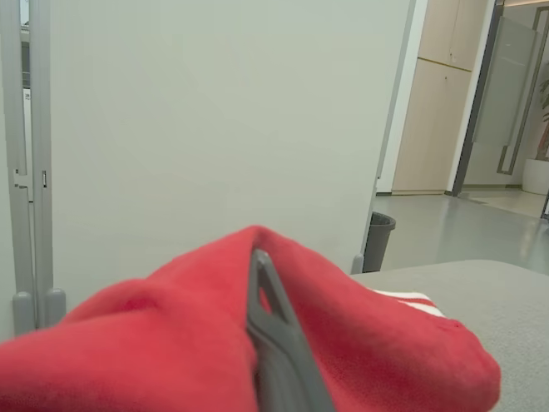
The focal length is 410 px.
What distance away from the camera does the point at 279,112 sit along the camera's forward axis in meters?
1.07

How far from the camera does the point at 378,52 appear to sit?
1220 mm

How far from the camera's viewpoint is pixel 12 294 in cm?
79.1

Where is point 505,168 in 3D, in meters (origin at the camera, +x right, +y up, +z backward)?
(2.468, 0.394, -4.691)

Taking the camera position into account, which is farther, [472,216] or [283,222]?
[472,216]

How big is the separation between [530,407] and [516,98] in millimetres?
4734

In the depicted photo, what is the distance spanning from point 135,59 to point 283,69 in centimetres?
37.9

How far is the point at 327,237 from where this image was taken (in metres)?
1.29

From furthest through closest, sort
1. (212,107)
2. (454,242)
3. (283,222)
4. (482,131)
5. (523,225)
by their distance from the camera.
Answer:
(482,131) → (523,225) → (454,242) → (283,222) → (212,107)

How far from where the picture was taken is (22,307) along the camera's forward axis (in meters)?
0.79

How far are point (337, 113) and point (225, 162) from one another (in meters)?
0.37

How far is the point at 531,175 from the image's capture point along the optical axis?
15.444 feet

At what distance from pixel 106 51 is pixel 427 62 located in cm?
340.0

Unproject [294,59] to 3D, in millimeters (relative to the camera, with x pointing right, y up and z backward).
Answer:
(49, 369, -1061)

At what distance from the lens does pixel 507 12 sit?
406.1 cm

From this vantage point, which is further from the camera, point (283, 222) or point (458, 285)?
point (283, 222)

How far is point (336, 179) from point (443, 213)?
2445 mm

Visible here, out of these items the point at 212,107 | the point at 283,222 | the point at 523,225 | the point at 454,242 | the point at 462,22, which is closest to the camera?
the point at 212,107

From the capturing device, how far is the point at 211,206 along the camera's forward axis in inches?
40.19

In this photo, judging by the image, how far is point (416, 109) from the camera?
146.79 inches

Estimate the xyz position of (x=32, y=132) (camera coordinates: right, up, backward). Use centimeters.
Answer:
(-47.3, 14.5, -75.0)

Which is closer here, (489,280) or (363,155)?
(489,280)

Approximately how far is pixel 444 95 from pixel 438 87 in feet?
0.40
